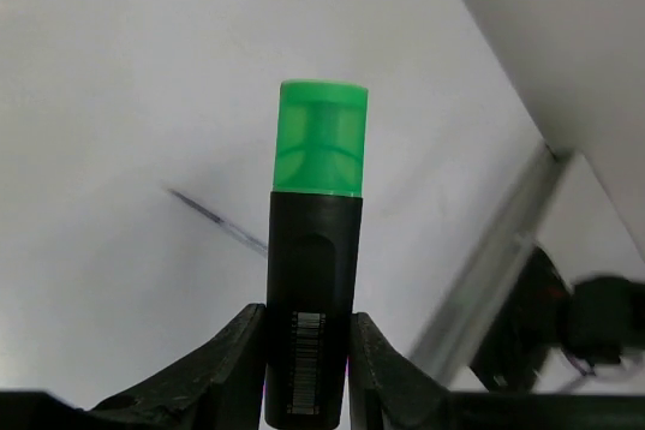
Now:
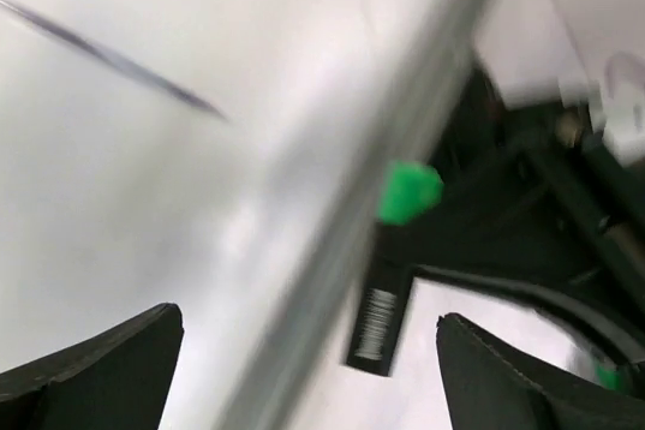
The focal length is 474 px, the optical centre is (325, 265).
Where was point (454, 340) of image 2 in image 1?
on the gripper
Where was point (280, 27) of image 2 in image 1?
hidden
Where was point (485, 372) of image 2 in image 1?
on the gripper
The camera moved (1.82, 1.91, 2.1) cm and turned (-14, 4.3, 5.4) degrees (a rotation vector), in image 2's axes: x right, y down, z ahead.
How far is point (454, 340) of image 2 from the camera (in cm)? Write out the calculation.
Match in image 1: it moves with the camera, so can't triangulate
Depth by eye ≈ 12.7 cm
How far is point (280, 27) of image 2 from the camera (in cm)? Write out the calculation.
Match in image 1: hidden, so can't triangulate
Depth by eye ≈ 40.3 cm
